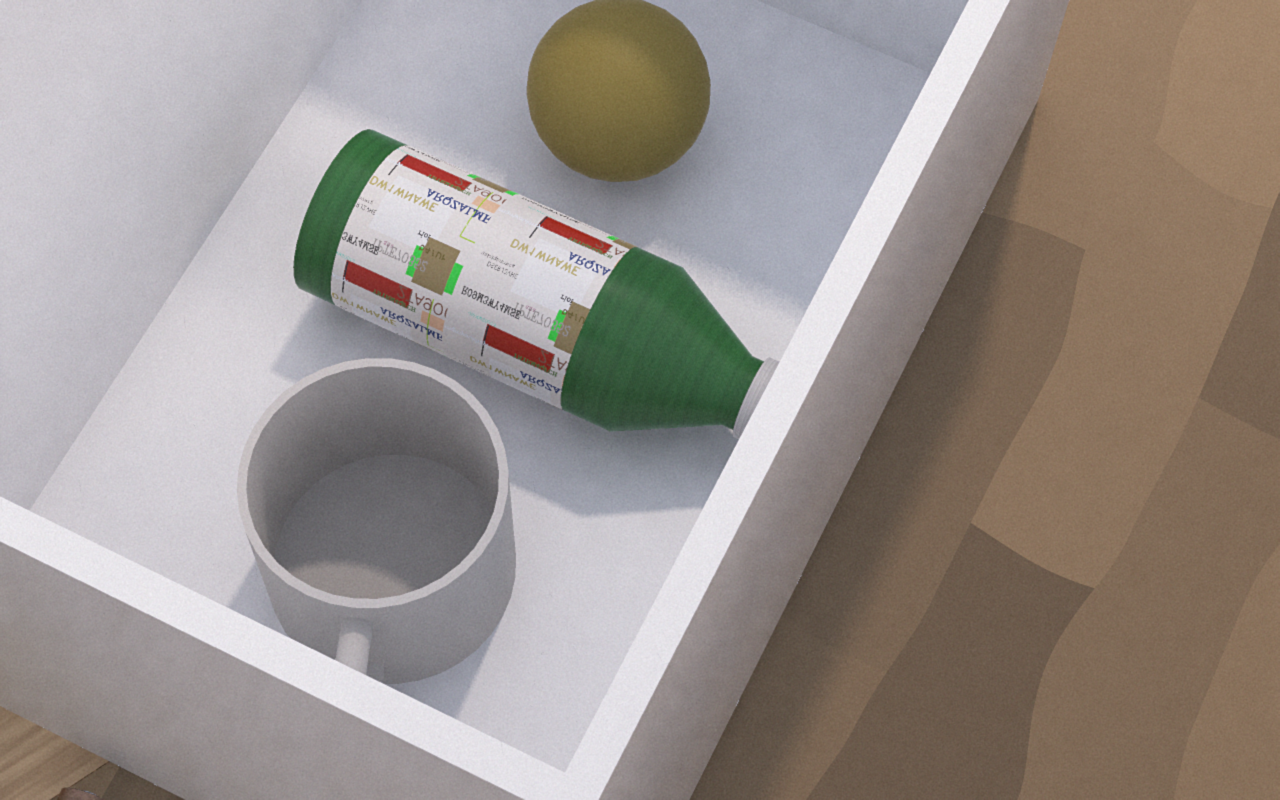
### Does the bottle at <522, 293> sit beyond the 50 cm mark from the camera?
yep

### What depth would a depth sensor at the camera report for the mug at <381, 517> in centimeters?
about 83.2 cm

### Tell me the distance from the camera to the ball at <618, 89>. (in centimeters)
about 83.9 cm

### camera to the spot at pixel <246, 232> distance pls
(in centimeters)
about 88.2 cm

### What is the distance between the camera and the spot at pixel <969, 138> in centimeters?
about 73.1 cm

### how far away is the spot at pixel <569, 718> from the camera in this shot
(in centimeters)
about 80.7 cm

### Where along the depth axis is the spot at pixel <950, 741>, counting from the camera in centimeters?
about 81.0 cm

